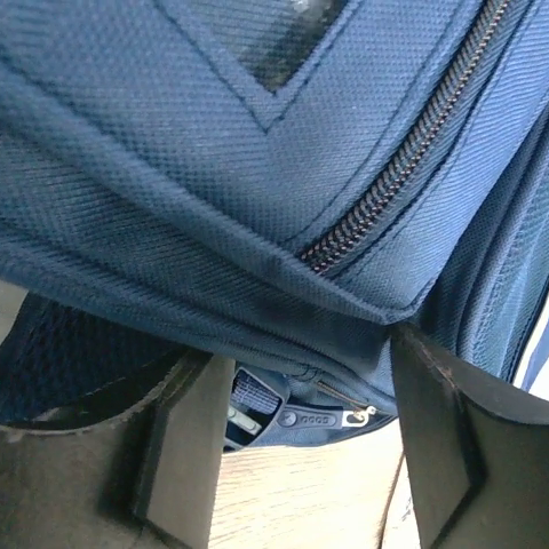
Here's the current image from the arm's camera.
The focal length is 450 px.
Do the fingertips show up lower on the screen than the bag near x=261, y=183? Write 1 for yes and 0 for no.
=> 1
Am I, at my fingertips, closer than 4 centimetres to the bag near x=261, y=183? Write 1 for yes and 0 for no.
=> 0
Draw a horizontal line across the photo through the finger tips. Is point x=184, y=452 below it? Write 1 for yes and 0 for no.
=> 1
